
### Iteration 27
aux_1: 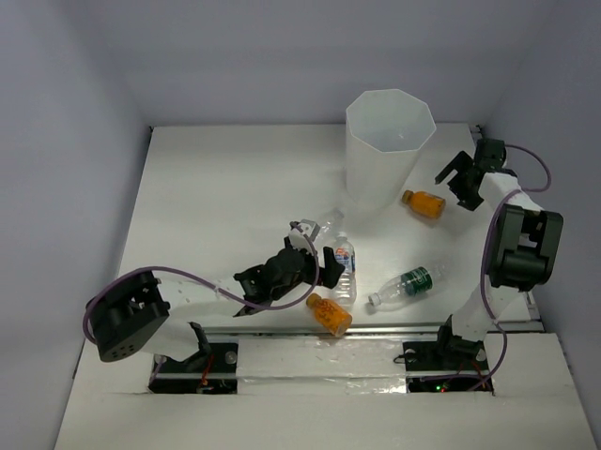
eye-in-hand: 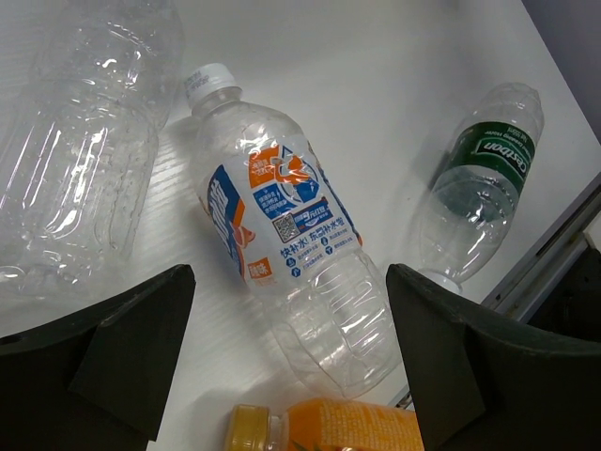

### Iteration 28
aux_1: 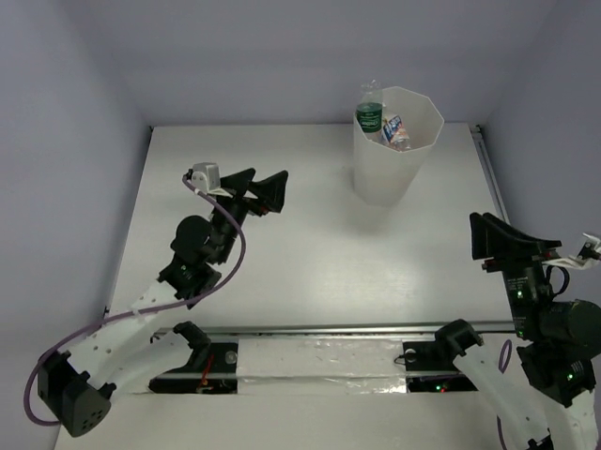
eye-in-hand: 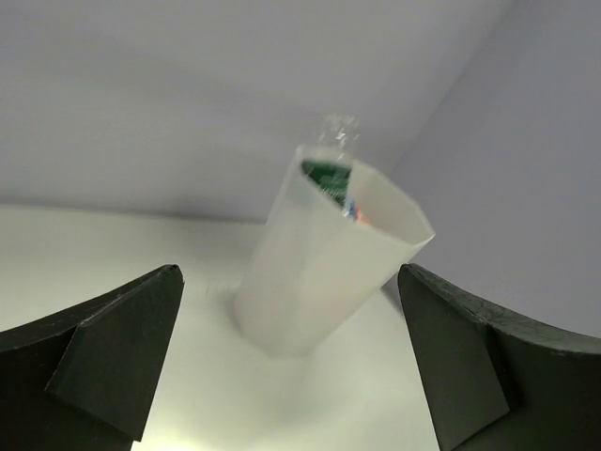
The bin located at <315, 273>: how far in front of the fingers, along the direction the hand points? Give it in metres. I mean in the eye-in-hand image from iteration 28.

0.153 m.

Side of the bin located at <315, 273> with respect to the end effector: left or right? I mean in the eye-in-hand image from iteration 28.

Right.

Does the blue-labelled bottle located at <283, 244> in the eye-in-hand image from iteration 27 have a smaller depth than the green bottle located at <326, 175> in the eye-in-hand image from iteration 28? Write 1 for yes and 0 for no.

1

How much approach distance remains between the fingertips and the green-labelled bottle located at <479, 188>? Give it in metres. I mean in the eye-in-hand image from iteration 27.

0.111 m.

